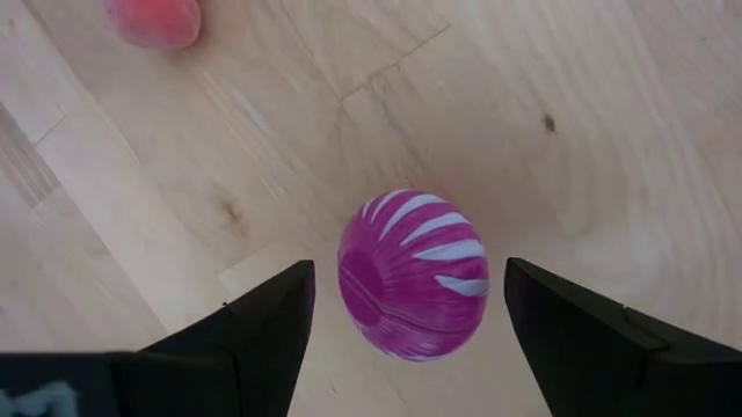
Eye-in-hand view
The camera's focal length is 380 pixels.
Suppose a toy car drives from the pink fruit located at (x=158, y=23) straight to the photo's left side. Does it have to cross the middle of the photo?
(A) no (B) yes

A

If you slide a sheet of paper down over the printed photo from its top edge, which of the pink fruit located at (x=158, y=23) or the striped magenta ball gets hidden first?
(A) the pink fruit (B) the striped magenta ball

A

Which side edge, left or right, could the pink fruit located at (x=158, y=23) reach with the shorter sideways trip?
(A) left (B) right

A

